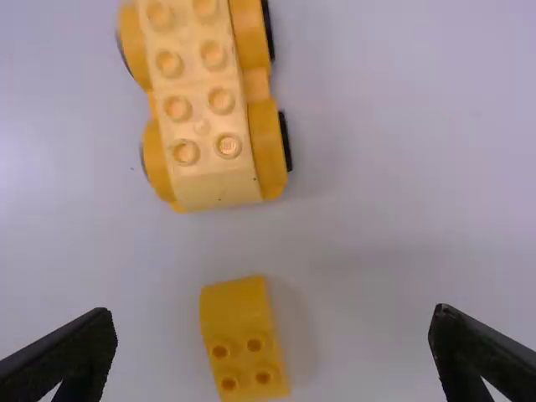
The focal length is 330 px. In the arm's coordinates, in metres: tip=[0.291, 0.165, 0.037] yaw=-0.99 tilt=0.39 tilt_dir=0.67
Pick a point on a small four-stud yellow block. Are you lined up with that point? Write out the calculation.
Small four-stud yellow block: pixel (244, 336)
Spot straight below the gripper: (276, 262)
Error right in the picture ≈ -0.014 m
Error up in the picture ≈ -0.028 m
Picture right, in the arm's axes = (cos(yaw), sin(yaw)) = (cos(-0.99), sin(-0.99)) = (0.549, -0.836)
Picture up, in the arm's axes = (-sin(yaw), cos(yaw)) = (0.836, 0.549)
Move = error right × picture right + error up × picture up = -0.014 × (0.549, -0.836) + (-0.028) × (0.836, 0.549) = (-0.031, -0.004) m
Target = tip + move = (0.291, 0.165) + (-0.031, -0.004) = (0.260, 0.161) m
Distance to move = √((-0.031)² + (-0.004)²) = 0.031 m
Lined up (within 0.02 m)? 0.031 ≥ 0.02, so no
